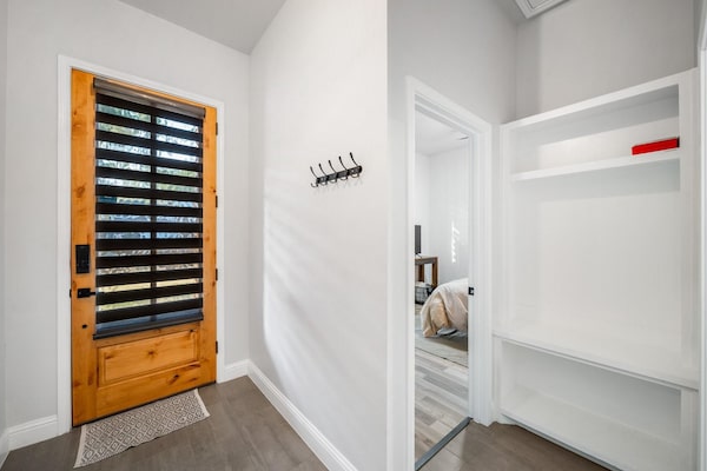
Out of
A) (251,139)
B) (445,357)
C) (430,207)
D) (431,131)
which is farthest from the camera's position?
(430,207)

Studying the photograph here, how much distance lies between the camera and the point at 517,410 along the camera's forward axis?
1909 mm

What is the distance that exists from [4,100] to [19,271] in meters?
1.01

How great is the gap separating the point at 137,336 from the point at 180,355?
1.16 ft

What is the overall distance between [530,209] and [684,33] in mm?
1140

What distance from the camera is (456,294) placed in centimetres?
344

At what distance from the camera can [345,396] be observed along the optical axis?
148 centimetres

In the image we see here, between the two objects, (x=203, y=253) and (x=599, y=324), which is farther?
(x=203, y=253)

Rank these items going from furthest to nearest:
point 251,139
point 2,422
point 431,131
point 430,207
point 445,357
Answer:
1. point 430,207
2. point 431,131
3. point 445,357
4. point 251,139
5. point 2,422

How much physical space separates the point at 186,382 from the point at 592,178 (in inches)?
130

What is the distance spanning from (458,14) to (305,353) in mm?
2297

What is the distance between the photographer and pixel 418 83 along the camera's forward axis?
1.40m

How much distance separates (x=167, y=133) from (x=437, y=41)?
201 centimetres

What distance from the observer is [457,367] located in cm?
278

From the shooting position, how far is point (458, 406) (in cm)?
218

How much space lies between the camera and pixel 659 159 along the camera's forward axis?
57.0 inches

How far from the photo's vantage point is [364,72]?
1.35 meters

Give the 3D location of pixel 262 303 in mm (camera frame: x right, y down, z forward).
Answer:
(-775, 568, 2344)

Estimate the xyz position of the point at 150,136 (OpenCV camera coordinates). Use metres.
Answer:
(-1.53, -0.75, 2.05)

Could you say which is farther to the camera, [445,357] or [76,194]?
[445,357]

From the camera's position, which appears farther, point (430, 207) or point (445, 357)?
point (430, 207)

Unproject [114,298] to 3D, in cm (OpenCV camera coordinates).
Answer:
(-168, 44, 192)

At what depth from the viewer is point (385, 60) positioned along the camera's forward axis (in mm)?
1243
